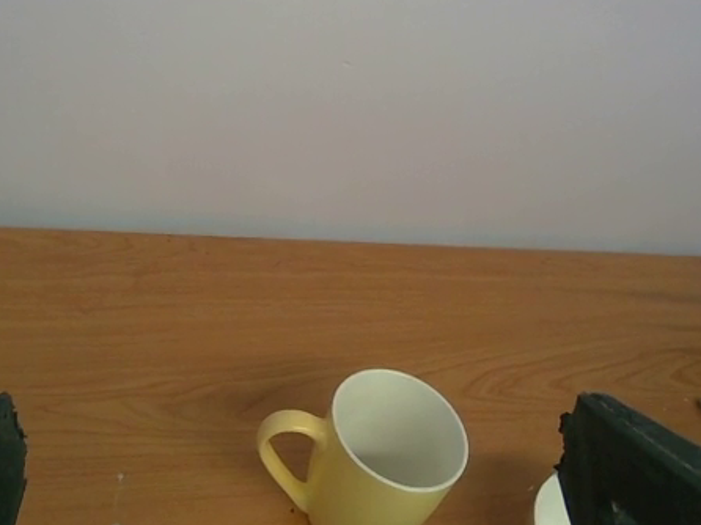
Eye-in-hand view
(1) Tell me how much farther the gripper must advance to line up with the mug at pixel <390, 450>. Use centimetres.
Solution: 21.9 cm.
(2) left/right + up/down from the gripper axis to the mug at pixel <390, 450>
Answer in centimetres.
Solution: 6.5 cm right and 23.2 cm down.
